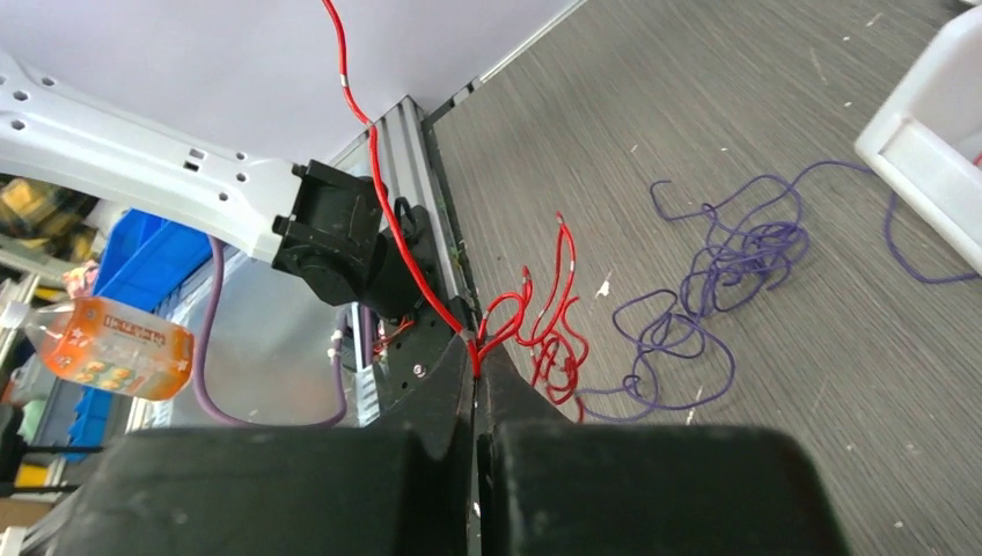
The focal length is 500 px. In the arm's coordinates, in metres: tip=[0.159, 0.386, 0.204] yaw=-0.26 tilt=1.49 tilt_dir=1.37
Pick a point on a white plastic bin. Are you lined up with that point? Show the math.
White plastic bin: at (918, 144)
Spot straight below the gripper: (665, 475)
Offset right in the image ≈ 0.162 m
Offset up in the image ≈ 0.120 m
Image right, in the arm's axes = (cos(yaw), sin(yaw)) = (cos(-0.26), sin(-0.26)) = (0.966, -0.257)
Image up, in the arm's axes = (-sin(yaw), cos(yaw)) = (0.257, 0.966)
Move = offset right × image right + offset up × image up = 0.162 × (0.966, -0.257) + 0.120 × (0.257, 0.966) = (0.187, 0.074) m
Target = tip + move = (0.159, 0.386) + (0.187, 0.074) = (0.346, 0.460) m
Length of the move = √(0.187² + 0.074²) = 0.201 m
Lined up (within 0.02 m)? 0.201 ≥ 0.02, so no
